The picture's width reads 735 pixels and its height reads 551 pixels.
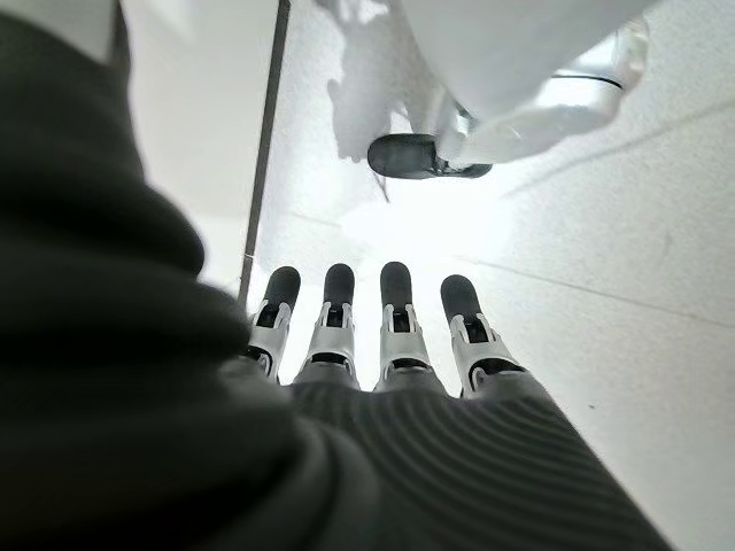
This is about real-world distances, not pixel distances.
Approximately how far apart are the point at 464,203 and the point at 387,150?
0.144 m

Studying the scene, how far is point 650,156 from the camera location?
1.537 feet

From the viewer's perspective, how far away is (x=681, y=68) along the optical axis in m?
0.435

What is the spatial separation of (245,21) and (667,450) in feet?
2.966

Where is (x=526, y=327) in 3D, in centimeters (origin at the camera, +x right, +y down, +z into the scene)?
(30.8, 8.0, 55.2)

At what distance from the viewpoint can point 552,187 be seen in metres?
0.499

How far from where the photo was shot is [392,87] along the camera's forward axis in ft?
1.662

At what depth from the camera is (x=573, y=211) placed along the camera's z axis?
50.1 cm

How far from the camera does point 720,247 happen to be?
47.4 cm

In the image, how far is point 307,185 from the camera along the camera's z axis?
0.558m

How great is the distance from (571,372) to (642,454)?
0.653ft

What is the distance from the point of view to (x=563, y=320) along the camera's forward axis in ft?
1.773

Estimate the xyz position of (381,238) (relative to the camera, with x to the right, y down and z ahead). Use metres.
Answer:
(0.075, -0.068, 0.567)

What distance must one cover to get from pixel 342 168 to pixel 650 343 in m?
0.556

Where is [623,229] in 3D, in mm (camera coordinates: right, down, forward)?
(419, -73, 496)

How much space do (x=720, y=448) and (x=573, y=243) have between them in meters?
0.438

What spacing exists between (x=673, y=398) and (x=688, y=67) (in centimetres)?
49.3

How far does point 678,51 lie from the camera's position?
1.412 ft
